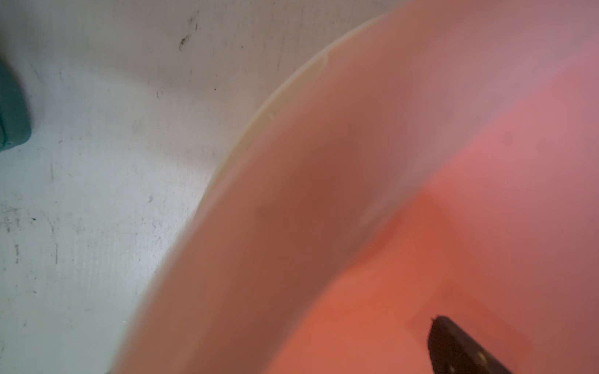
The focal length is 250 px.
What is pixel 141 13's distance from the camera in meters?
0.161

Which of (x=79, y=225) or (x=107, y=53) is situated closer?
(x=107, y=53)

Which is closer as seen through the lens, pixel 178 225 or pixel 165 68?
pixel 165 68

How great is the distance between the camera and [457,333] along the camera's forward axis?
7.7cm

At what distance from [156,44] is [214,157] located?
7.7 cm

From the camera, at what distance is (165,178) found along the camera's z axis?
0.189 meters

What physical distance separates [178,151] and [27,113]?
8.3cm

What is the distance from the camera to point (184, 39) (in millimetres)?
170

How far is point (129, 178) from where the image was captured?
184mm

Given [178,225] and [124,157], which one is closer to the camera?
[124,157]

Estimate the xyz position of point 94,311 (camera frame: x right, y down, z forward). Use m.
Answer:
(-0.164, 0.094, 0.204)

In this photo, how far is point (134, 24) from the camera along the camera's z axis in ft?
0.531

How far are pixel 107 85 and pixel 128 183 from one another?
0.205 ft

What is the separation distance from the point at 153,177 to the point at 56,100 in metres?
0.068

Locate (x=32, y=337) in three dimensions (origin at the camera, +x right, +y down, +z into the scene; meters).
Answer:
(-0.207, 0.110, 0.199)

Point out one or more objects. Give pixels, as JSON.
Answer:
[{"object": "wall", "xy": [340, 162]}]

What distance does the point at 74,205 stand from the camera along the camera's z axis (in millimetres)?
181

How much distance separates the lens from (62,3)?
0.152 metres
